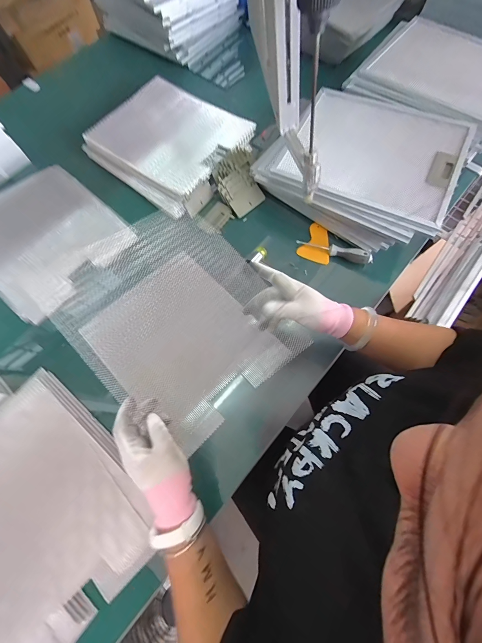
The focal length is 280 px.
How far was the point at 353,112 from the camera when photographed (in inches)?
25.70

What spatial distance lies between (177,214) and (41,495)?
0.593 metres

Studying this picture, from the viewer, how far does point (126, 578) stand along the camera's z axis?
41.2 cm

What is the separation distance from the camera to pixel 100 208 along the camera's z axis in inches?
24.71

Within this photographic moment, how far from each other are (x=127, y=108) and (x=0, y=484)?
0.862m

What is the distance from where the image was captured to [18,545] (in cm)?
43.1

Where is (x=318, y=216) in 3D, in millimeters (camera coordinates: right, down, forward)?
(169, -229, 606)

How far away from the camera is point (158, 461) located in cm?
34.3

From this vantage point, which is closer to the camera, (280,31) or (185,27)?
(280,31)

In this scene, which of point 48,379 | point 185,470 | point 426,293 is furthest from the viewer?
point 426,293

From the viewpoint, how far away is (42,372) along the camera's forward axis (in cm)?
51.9

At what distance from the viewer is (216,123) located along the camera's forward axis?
0.693m

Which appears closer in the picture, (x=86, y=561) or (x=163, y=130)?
(x=86, y=561)

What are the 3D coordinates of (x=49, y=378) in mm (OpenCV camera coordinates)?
(-355, 106, 517)

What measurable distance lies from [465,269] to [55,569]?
3.929 ft

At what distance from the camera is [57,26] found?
167.0 cm

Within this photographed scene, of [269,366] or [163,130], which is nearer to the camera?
[269,366]

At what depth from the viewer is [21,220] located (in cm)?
62.7

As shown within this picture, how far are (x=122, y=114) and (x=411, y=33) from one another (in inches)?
30.67

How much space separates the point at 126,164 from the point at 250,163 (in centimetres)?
29.7

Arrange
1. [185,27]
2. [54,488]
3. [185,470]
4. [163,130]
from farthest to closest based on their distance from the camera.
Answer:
[185,27]
[163,130]
[54,488]
[185,470]

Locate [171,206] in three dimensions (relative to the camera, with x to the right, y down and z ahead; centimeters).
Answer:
(-16.0, -26.4, 63.9)

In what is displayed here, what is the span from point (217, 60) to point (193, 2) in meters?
0.149
